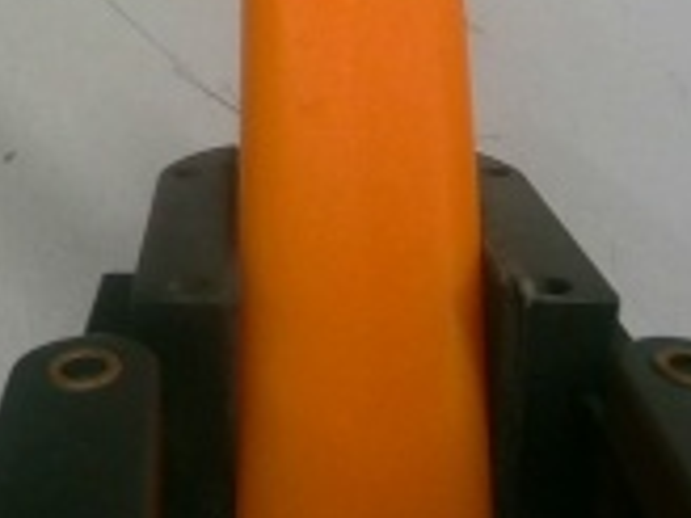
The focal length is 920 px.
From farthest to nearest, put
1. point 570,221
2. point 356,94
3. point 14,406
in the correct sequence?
point 570,221, point 356,94, point 14,406

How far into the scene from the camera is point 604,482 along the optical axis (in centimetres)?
7.9

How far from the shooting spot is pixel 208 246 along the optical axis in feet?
0.279

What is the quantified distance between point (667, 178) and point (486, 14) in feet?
0.201

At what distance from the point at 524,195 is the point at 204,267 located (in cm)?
3.5

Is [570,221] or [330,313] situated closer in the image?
[330,313]

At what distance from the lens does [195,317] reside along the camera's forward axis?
7.7cm

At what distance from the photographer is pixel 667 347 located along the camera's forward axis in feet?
0.254

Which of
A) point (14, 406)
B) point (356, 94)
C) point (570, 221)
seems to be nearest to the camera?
point (14, 406)

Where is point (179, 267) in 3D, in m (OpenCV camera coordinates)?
(-0.015, 0.001, 0.082)

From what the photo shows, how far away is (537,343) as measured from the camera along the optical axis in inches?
3.08

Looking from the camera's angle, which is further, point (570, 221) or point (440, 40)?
point (570, 221)

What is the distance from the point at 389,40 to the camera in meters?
0.089

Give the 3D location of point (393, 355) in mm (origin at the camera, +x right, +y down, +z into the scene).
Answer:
(4, 8, 82)

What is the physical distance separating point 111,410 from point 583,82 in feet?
0.620

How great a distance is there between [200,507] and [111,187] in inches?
5.55

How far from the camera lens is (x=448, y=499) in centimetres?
8.0

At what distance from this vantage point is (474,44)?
234 mm

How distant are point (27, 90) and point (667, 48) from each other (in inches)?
6.38

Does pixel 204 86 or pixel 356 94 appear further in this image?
pixel 204 86

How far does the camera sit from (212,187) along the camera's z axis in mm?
99

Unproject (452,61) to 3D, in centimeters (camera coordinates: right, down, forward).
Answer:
(1.0, -2.0, 9.1)
